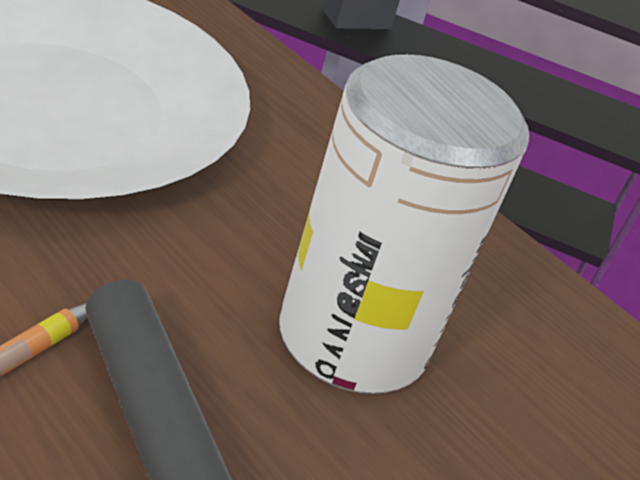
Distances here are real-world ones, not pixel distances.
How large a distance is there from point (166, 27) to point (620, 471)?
1.101ft

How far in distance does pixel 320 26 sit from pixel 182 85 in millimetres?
935

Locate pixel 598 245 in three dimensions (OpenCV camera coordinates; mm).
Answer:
(440, 9, 1432)

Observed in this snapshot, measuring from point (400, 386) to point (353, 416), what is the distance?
2.4cm

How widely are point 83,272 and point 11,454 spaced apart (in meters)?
0.094

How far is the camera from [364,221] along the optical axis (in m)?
0.312

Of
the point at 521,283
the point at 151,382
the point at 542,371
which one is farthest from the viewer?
the point at 521,283

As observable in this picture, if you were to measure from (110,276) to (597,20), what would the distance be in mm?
995

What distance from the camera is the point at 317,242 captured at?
0.335m

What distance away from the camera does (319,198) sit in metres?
0.332

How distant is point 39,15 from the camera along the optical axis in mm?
510

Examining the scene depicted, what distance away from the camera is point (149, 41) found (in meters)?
0.513

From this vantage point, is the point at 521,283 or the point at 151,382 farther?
the point at 521,283

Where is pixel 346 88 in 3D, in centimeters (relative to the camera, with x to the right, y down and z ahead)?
(0.9, -5.2, 31.1)

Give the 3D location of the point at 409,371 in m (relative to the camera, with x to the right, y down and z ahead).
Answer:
(0.036, 0.052, 0.362)

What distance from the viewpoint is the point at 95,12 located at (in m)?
0.519

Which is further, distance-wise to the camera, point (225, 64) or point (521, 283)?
point (225, 64)

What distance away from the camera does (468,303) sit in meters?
0.424

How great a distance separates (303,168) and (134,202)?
96 millimetres

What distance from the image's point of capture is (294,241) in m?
0.429

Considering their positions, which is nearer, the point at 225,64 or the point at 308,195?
the point at 308,195

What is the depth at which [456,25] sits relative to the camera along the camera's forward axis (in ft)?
7.895

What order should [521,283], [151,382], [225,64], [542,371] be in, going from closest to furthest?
[151,382] → [542,371] → [521,283] → [225,64]
